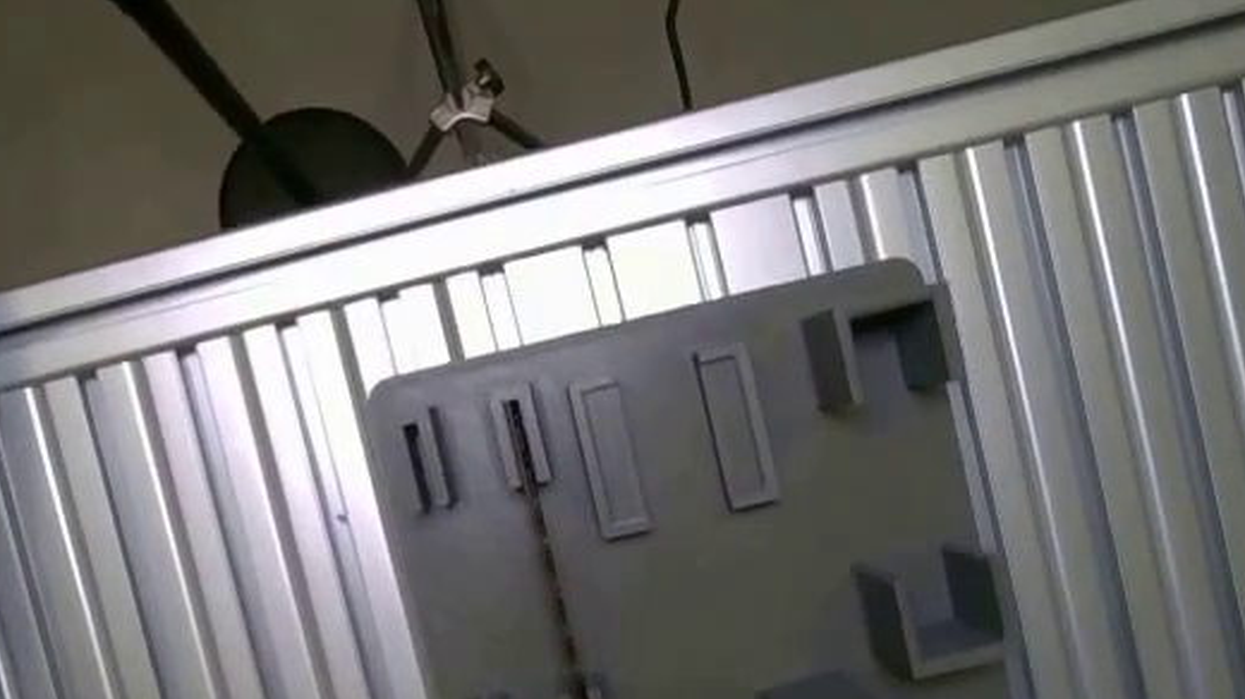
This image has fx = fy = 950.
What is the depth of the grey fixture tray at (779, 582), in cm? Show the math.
True size ≈ 20.2 cm
Edges: (426, 667), (993, 558)
Size in the image = √((993 - 426)² + (667 - 558)²) = 577 px
Distance = focal length · true size / size in the image = 950 · 20.2 / 577 = 33.3 cm
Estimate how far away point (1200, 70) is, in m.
0.341
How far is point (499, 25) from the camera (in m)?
1.112
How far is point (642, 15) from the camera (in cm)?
110.5
